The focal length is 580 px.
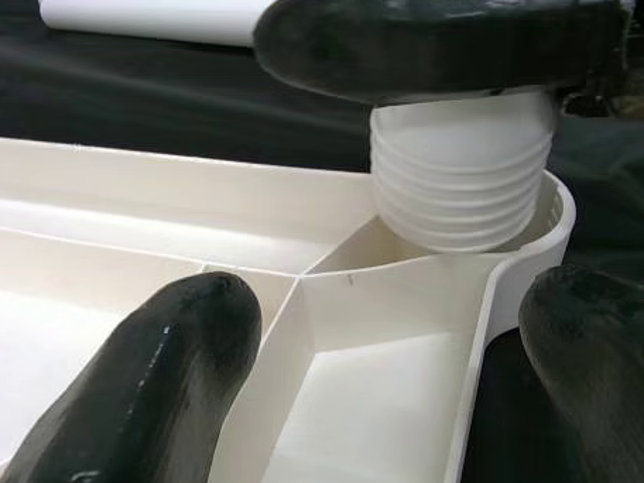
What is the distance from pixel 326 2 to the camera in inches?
3.99

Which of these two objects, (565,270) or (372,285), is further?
(372,285)

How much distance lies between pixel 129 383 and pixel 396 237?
129 millimetres

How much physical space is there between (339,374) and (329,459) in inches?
1.12

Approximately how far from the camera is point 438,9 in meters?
0.09

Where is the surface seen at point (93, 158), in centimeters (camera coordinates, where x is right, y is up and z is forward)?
(-9.6, 3.5, 23.9)

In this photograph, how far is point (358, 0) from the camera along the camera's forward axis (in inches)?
3.88

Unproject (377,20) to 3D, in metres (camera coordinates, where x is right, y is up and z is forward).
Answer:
(0.010, 0.038, 0.097)

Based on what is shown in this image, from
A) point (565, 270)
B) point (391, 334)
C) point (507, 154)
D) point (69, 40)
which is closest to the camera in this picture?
point (565, 270)

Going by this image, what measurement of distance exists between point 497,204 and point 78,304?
0.505 feet

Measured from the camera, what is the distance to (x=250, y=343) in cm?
10.0

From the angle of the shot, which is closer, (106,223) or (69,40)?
(106,223)

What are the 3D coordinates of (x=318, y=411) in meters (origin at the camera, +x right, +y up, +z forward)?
(-0.001, -0.050, 0.165)

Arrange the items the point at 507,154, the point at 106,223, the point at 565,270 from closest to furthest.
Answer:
the point at 565,270 < the point at 507,154 < the point at 106,223

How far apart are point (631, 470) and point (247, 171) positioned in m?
0.17

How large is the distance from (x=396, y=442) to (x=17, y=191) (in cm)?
21.1

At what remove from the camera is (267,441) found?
0.510 ft

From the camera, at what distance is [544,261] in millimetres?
158

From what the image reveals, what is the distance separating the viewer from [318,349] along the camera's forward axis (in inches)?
7.12

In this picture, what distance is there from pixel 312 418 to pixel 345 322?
31 millimetres

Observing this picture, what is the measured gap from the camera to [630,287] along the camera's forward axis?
80 mm

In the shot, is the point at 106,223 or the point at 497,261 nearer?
the point at 497,261

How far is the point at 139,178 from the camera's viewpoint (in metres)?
0.24
